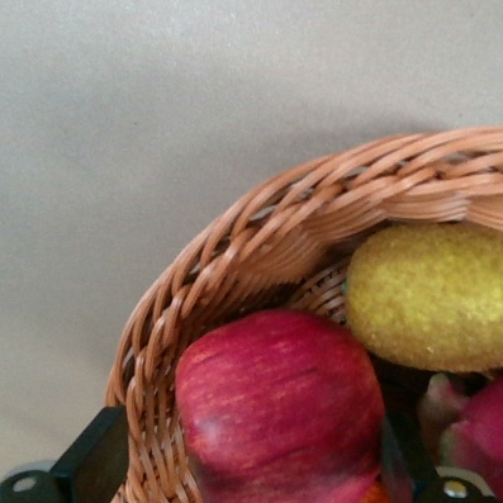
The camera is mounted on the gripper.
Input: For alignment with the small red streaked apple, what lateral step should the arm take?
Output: right by 0.009 m
